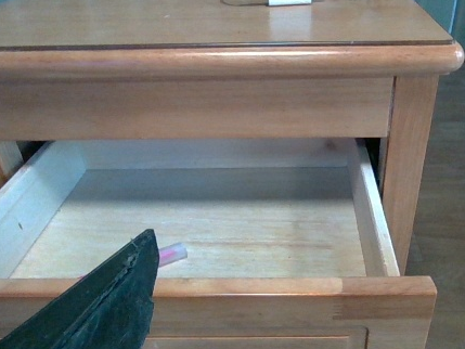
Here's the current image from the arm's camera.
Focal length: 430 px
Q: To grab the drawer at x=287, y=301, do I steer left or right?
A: left
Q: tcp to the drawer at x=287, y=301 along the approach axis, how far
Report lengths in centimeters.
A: 9.7
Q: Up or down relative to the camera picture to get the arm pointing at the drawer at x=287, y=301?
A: down
